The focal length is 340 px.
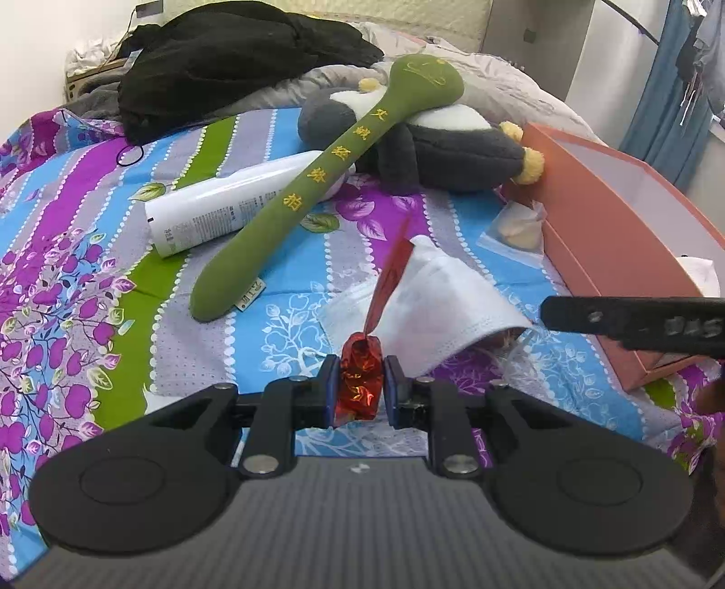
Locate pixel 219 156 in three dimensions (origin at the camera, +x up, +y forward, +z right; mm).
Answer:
(180, 422, -200)

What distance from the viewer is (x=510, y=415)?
7.8 centimetres

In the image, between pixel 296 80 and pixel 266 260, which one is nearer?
pixel 266 260

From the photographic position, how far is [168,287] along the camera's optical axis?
259 mm

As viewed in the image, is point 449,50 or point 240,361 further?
point 449,50

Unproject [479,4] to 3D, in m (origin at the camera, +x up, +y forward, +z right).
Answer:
(1.639, 1.378, 0.685)

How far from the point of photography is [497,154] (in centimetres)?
34.5

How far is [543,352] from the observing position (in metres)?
0.25

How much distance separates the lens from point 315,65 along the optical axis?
0.53 meters

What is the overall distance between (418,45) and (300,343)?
115.8cm

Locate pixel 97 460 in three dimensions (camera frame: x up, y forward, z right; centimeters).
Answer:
(-3.7, 4.8, -5.6)

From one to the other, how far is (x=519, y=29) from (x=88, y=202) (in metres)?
2.34

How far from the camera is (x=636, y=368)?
22.1 centimetres

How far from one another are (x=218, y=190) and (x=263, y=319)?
0.13 metres

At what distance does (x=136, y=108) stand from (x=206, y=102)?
0.422ft

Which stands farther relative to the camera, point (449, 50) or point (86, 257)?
point (449, 50)

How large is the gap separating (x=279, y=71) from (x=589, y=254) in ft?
1.79

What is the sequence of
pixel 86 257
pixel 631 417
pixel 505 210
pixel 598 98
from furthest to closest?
pixel 598 98
pixel 505 210
pixel 86 257
pixel 631 417

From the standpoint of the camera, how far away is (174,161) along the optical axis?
1.294 feet

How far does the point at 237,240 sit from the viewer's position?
259mm

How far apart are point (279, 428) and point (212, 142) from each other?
0.49 m

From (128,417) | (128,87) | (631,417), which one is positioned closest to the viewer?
(128,417)

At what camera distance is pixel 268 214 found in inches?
10.64
